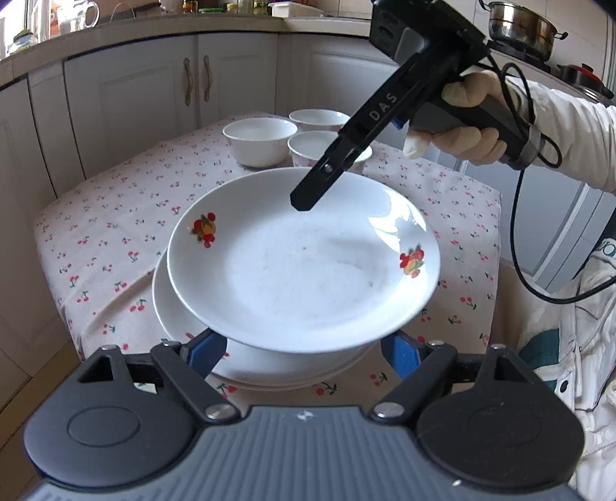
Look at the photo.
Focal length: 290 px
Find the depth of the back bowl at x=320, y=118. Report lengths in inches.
20 inches
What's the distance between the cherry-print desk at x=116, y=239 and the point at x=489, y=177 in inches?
37 inches
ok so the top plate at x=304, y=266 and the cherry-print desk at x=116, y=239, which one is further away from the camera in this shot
the cherry-print desk
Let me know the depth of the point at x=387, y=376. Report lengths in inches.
8 inches
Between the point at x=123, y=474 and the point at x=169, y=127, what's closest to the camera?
the point at x=123, y=474
